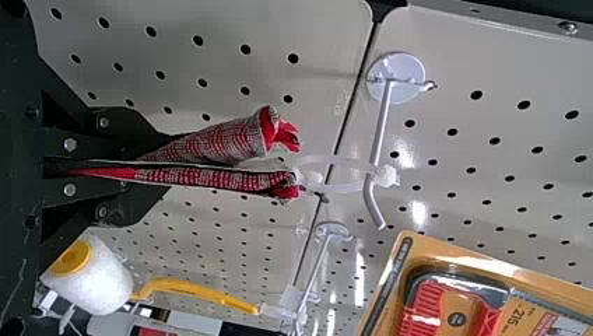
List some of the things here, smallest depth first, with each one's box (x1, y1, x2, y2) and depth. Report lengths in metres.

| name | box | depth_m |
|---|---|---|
| white metal pegboard hook | [362, 52, 436, 230] | 0.177 |
| orange packaged red tool | [358, 231, 593, 336] | 0.225 |
| yellow handled paint roller | [130, 277, 259, 315] | 0.250 |
| white metal pegboard hook | [290, 221, 354, 336] | 0.303 |

